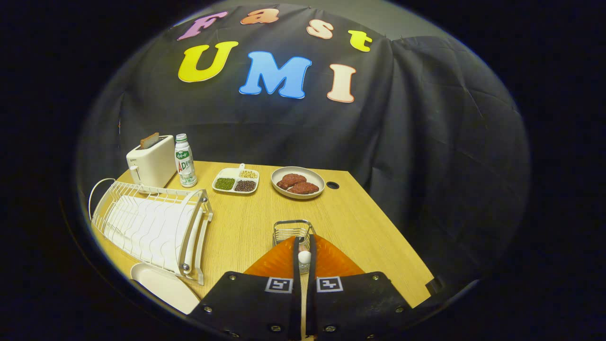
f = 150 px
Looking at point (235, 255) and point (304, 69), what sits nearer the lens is point (235, 255).
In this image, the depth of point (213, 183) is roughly 45.1 cm.
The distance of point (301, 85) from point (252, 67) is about 29.5 cm.
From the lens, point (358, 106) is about 80.2 cm away.
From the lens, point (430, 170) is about 62.7 cm away.
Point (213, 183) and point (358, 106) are 87.5 cm apart.
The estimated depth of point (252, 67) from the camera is 55.3 cm.
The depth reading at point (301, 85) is 68.6 cm.
